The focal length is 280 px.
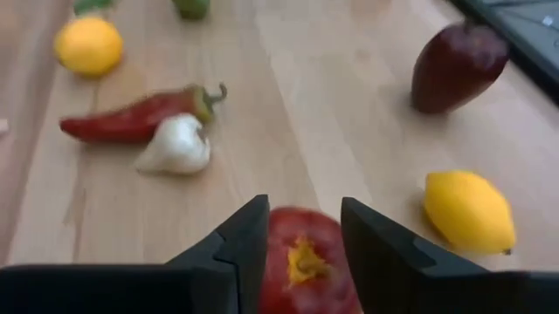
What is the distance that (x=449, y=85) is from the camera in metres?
0.259

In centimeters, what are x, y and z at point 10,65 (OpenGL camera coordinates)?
(-30.0, 10.2, -31.2)

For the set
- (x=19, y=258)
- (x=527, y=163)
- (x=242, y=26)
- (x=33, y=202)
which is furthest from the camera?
(x=242, y=26)

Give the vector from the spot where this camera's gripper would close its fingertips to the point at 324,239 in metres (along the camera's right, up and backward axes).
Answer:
(0.011, -0.023, -0.034)

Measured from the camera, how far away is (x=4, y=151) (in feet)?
0.827

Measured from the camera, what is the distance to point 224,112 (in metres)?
0.289

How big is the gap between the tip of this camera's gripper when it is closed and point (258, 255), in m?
0.035

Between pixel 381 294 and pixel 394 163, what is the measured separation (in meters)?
0.209

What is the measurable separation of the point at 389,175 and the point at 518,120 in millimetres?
173

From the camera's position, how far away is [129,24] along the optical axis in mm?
363

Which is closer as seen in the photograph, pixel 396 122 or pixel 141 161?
pixel 141 161

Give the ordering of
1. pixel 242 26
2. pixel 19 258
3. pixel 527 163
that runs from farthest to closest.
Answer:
pixel 242 26, pixel 527 163, pixel 19 258

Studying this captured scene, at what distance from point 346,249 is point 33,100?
345 mm

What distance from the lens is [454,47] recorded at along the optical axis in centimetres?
24.5

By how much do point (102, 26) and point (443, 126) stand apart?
366mm

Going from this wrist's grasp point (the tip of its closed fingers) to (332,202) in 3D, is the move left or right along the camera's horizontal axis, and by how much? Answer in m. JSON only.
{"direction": "right", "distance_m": 0.031}

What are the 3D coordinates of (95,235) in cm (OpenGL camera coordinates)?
(-14.3, -6.0, -21.5)

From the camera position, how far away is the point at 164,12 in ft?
1.252

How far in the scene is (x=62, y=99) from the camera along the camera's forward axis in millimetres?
289

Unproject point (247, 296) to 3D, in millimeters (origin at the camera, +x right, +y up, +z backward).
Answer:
(-9, -34, -70)

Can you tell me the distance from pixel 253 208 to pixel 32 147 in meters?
0.273

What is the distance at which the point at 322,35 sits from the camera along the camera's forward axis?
37.0 cm

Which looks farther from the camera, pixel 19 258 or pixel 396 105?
pixel 396 105

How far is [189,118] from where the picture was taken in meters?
0.235

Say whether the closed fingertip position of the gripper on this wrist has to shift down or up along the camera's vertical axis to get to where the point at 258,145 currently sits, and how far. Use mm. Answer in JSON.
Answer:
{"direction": "up", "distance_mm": 30}

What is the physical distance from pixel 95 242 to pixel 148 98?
0.125m

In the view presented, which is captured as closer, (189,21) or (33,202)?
(33,202)
